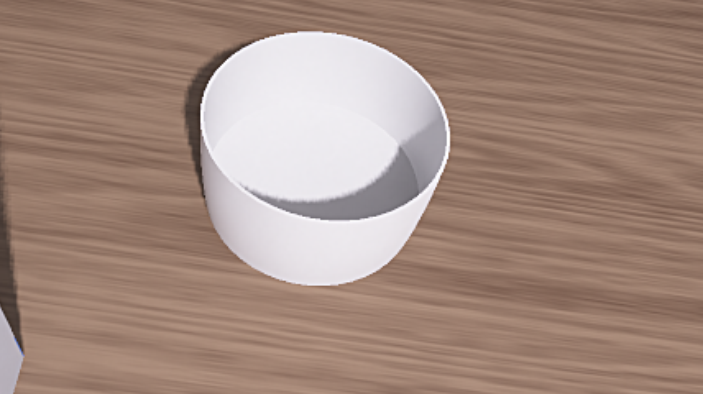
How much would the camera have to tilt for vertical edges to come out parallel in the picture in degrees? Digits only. 53
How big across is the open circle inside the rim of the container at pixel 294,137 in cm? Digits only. 8
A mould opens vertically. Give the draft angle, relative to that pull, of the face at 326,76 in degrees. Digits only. 2
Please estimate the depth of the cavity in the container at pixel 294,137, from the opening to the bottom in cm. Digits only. 3
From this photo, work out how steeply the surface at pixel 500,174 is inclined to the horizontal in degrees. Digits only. 0
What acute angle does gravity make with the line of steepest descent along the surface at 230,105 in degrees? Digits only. 2
